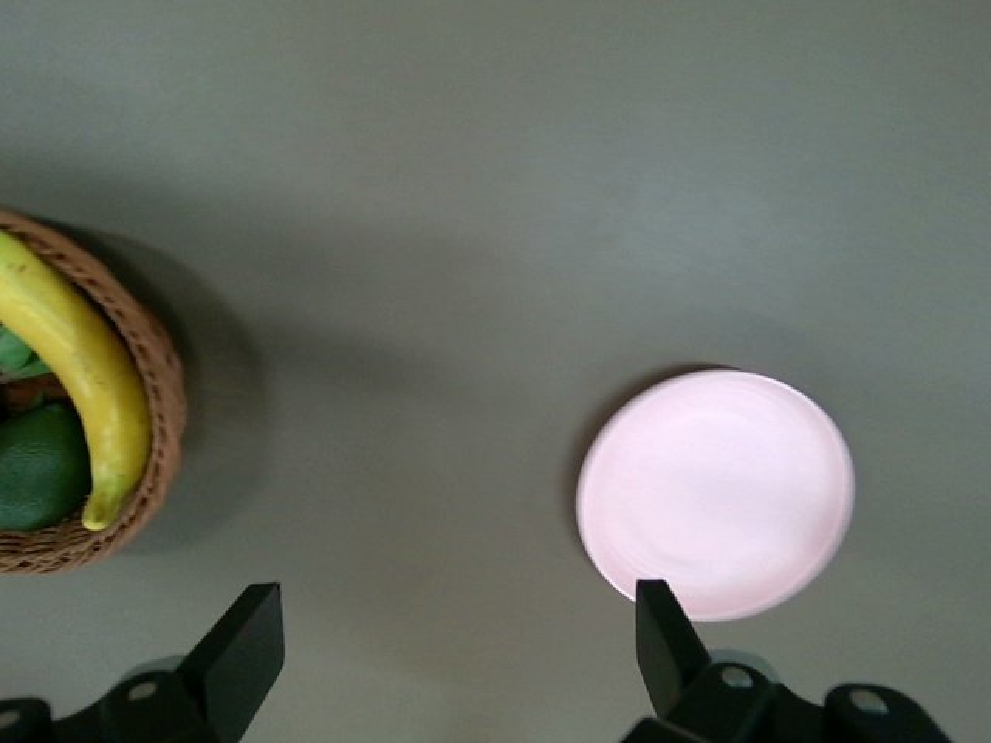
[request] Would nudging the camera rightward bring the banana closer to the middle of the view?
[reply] no
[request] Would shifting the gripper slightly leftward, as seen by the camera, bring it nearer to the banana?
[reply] yes
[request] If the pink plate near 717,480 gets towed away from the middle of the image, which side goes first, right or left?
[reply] right
